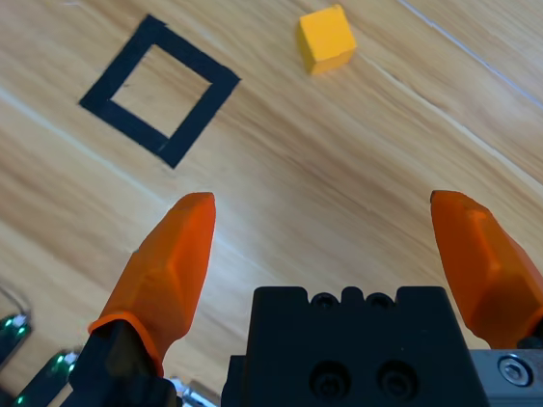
width (the yellow cube at (325, 38)) (millimetres): 48
sensor-to-yellow cube at (325, 38) distance (millimetres): 315
